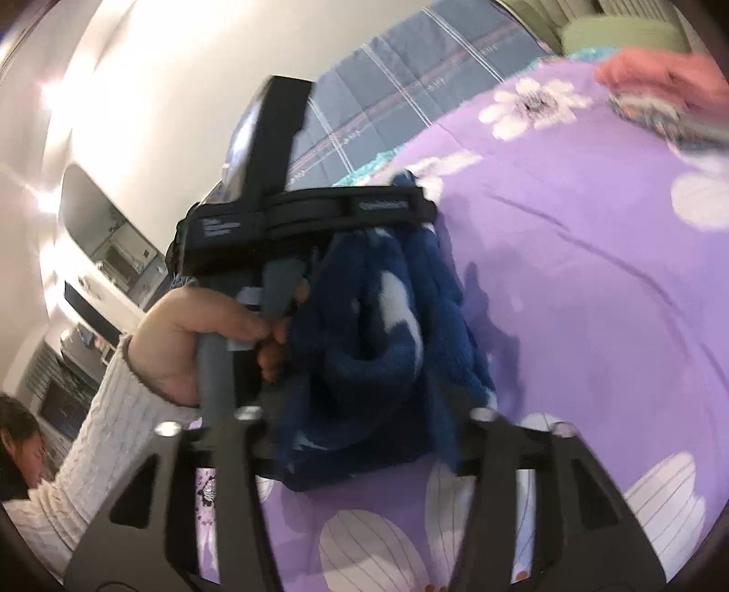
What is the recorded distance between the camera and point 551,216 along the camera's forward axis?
18.2 centimetres

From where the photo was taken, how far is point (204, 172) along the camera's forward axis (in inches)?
50.40

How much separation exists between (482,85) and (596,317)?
0.928 meters

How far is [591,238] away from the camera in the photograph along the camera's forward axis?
0.145 metres

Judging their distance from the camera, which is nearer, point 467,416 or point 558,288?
point 467,416

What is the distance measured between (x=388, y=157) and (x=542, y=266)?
2.540 ft

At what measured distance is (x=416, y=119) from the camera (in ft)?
2.636

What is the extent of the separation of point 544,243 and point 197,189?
5.624 ft

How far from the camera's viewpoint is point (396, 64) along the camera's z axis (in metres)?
0.775

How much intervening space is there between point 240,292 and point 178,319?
1.56 inches

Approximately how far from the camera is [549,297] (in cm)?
15.2

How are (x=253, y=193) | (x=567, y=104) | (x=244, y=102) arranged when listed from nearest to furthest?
(x=253, y=193) → (x=567, y=104) → (x=244, y=102)

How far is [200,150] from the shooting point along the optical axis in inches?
47.26

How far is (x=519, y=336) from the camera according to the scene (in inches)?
6.02

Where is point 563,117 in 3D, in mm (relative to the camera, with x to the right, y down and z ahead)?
(345, -302, 325)

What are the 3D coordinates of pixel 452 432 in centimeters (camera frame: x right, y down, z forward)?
(2.7, 4.4, 7.6)

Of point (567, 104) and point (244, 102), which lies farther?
point (244, 102)
